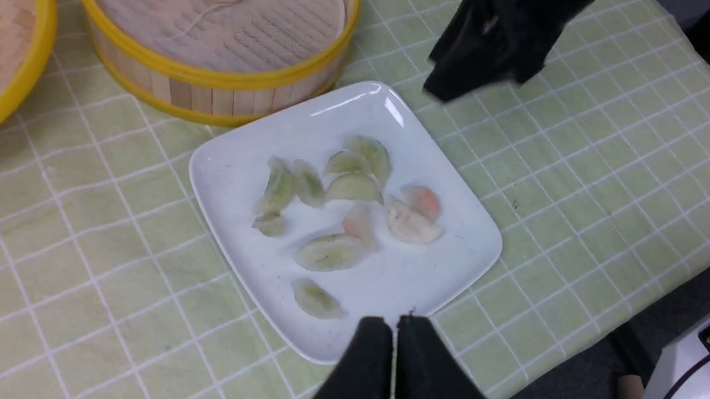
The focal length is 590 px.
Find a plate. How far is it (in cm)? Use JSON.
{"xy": [408, 278], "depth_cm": 53.5}
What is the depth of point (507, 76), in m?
0.380
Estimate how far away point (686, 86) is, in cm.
76.1
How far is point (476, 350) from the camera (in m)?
0.528
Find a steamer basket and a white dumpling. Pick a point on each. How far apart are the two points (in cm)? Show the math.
Steamer basket: pixel (209, 96), depth ≈ 52.0 cm
White dumpling: pixel (411, 226), depth ≈ 54.0 cm
Difference across the image ≈ 21.4 cm
Depth difference = 54.0 - 52.0 = 2.0 cm
Total distance = √(difference across the image² + depth difference²) = √(21.4² + 2.0²) = 21.5 cm
